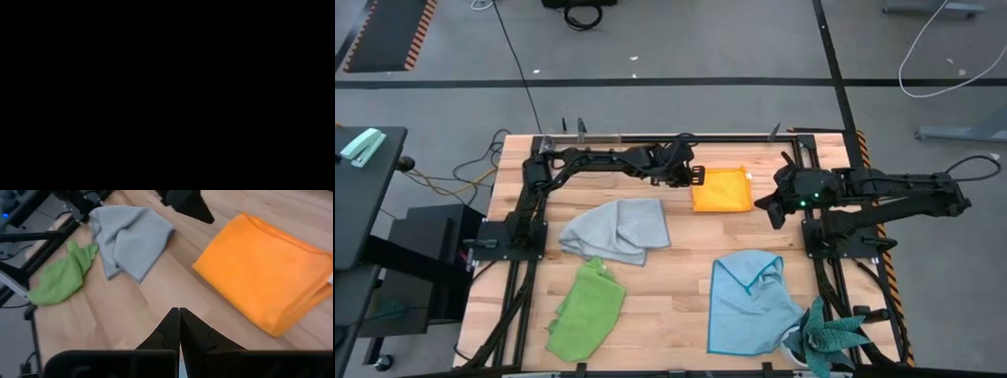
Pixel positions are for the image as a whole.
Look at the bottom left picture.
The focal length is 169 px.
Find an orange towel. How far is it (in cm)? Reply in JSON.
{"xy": [270, 278], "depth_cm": 27.4}
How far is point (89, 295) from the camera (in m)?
0.468
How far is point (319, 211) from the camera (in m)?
0.296
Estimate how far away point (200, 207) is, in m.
0.285
